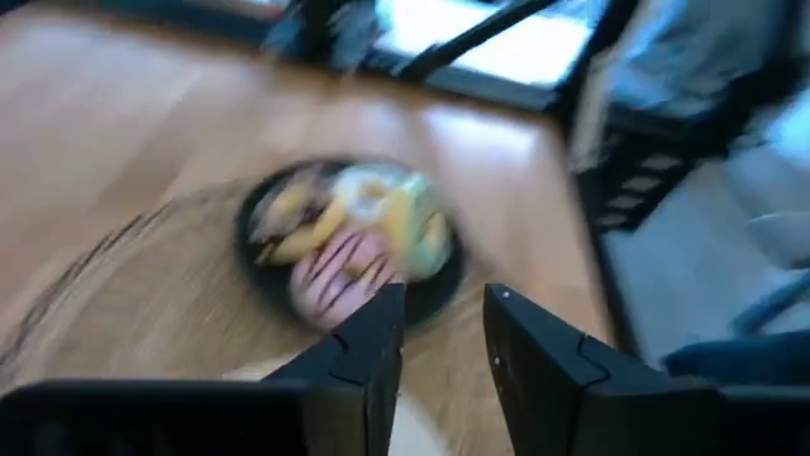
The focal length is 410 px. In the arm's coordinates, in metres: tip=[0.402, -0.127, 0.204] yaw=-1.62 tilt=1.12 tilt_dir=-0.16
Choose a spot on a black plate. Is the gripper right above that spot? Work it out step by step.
Black plate: pixel (253, 253)
Going straight down, the gripper lands: below the image
Offset right in the image ≈ -0.093 m
Offset up in the image ≈ 0.139 m
Image right, in the arm's axes = (cos(yaw), sin(yaw)) = (cos(-1.62), sin(-1.62)) = (-0.049, -0.999)
Image up, in the arm's axes = (-sin(yaw), cos(yaw)) = (0.999, -0.049)
Move = offset right × image right + offset up × image up = -0.093 × (-0.049, -0.999) + 0.139 × (0.999, -0.049) = (0.143, 0.086) m
Target = tip + move = (0.402, -0.127) + (0.143, 0.086) = (0.545, -0.041) m
Length of the move = √(0.143² + 0.086²) = 0.167 m
Lined up (within 0.02 m)? 0.167 ≥ 0.02, so no
